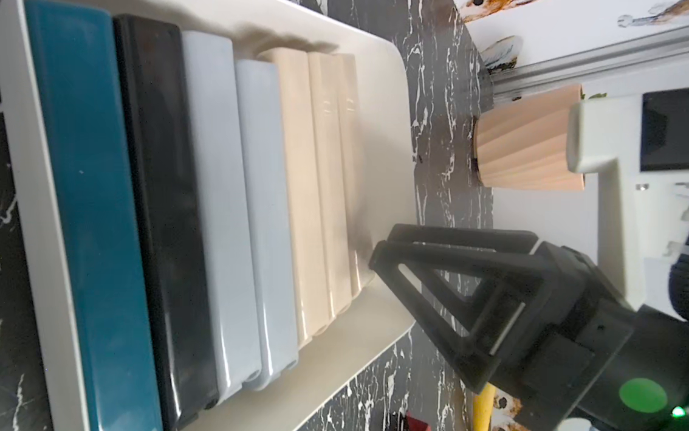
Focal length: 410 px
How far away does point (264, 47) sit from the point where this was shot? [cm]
About 21.1 centimeters.
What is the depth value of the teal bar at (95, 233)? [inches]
Approximately 4.1 inches.
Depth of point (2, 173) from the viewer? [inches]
About 4.3 inches from the camera.
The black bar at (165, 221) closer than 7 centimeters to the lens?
No
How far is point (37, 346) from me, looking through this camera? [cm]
It's roughly 11.7 centimeters from the lens.
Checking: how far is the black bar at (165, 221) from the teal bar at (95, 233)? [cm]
The distance is about 2.4 centimeters.
